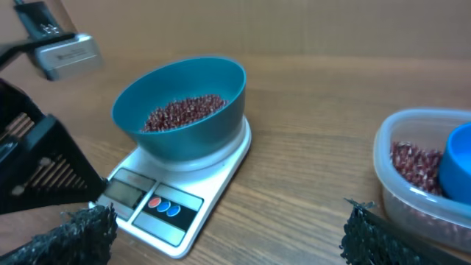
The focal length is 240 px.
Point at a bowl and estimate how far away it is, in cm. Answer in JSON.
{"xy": [196, 76], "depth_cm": 36.4}
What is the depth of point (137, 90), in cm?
33.3
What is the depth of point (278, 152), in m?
0.33
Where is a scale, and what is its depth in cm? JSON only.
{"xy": [163, 193], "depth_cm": 27.8}
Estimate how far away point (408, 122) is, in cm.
23.5
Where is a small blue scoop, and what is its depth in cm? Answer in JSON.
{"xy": [455, 164], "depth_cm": 18.9}
